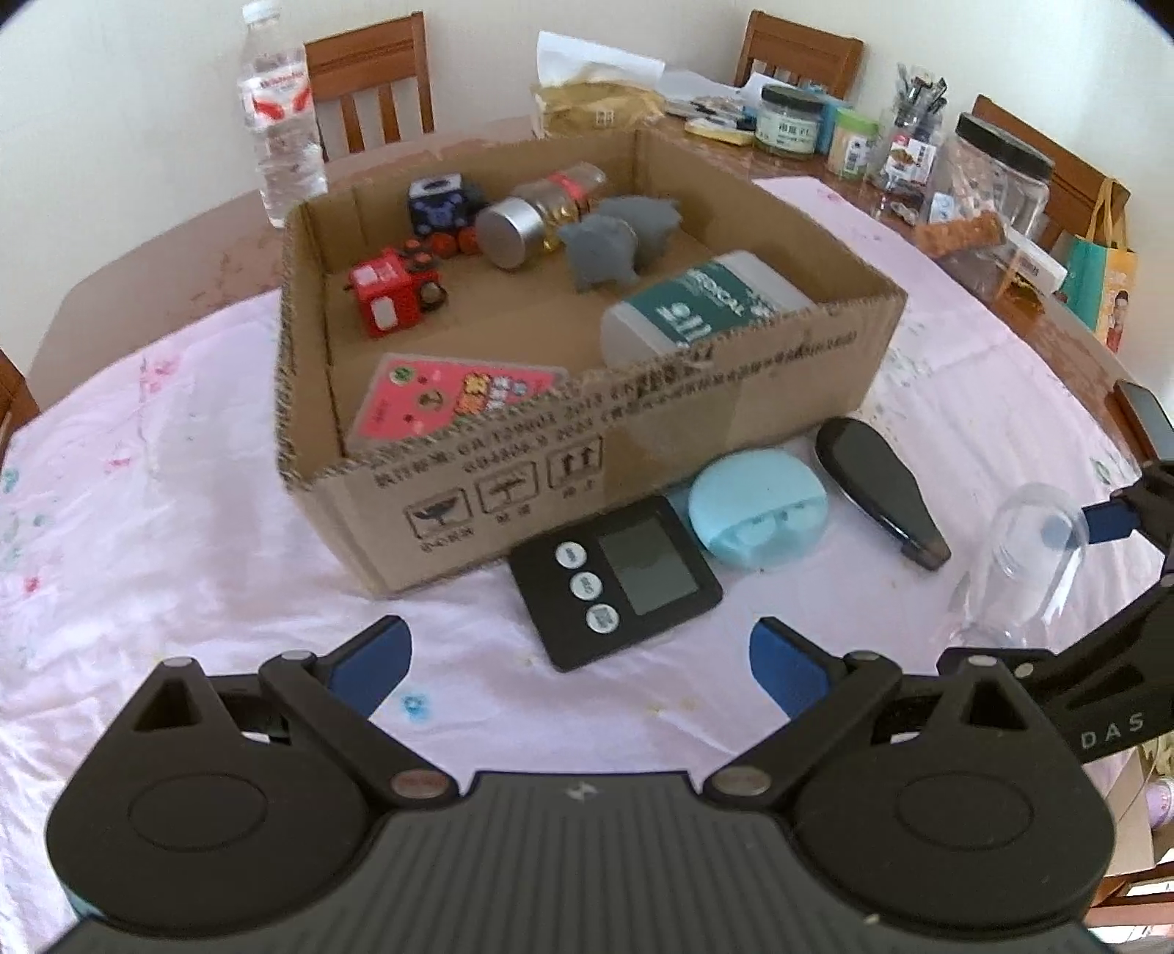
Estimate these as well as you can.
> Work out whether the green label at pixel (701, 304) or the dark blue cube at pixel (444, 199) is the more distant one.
dark blue cube
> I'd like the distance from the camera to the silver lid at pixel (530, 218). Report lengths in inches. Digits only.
11.0
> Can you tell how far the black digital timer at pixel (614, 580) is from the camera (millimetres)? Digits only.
198
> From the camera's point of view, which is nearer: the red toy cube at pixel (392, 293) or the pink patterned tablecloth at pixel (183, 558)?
pink patterned tablecloth
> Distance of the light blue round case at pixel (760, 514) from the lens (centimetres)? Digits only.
20.0
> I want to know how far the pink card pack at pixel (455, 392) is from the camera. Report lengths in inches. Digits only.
9.0
